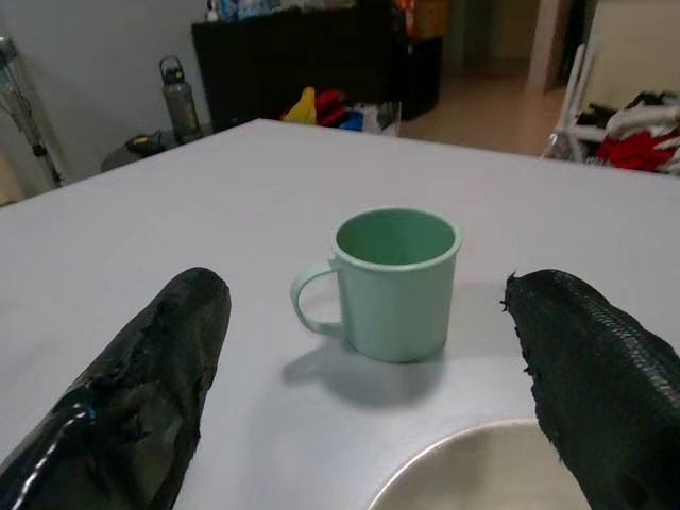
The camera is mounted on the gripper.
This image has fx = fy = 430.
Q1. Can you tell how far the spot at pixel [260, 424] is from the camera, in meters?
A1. approx. 0.255 m

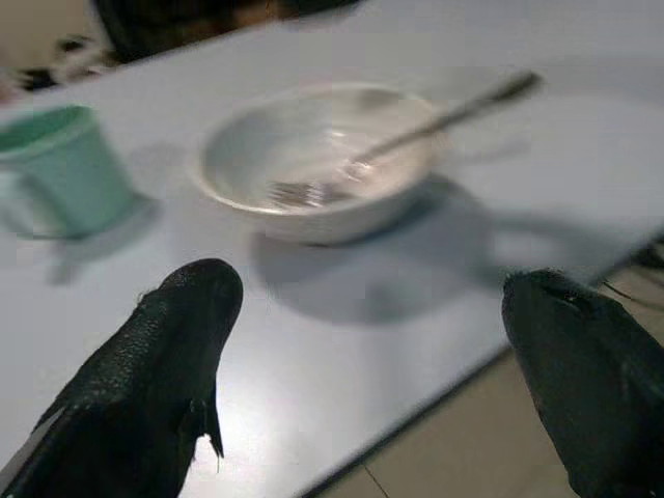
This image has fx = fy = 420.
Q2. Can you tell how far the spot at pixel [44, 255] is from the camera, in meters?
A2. approx. 0.321 m

